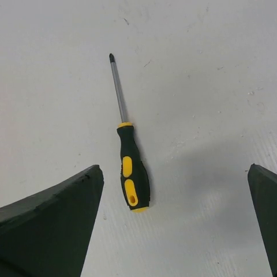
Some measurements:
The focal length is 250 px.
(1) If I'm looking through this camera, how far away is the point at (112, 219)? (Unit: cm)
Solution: Around 30.8 cm.
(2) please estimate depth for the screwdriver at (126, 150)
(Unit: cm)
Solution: Around 29.0 cm.
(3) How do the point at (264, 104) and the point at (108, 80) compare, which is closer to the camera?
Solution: The point at (264, 104).
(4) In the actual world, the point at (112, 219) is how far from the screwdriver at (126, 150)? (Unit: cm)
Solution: Around 8.8 cm.
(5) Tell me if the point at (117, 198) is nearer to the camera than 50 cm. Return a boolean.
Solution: True
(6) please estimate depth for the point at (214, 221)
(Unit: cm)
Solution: Around 26.1 cm.
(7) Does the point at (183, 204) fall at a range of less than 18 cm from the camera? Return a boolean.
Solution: False
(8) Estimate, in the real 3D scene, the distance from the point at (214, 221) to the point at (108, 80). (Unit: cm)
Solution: Around 21.8 cm.
